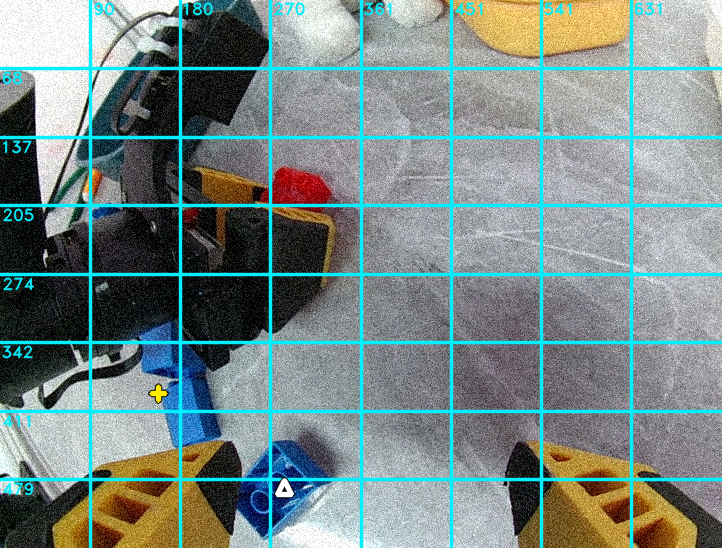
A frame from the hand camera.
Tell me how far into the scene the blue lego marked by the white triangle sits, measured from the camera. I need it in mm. 165
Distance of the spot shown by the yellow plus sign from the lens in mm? 227
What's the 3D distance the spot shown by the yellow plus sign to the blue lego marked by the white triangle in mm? 126
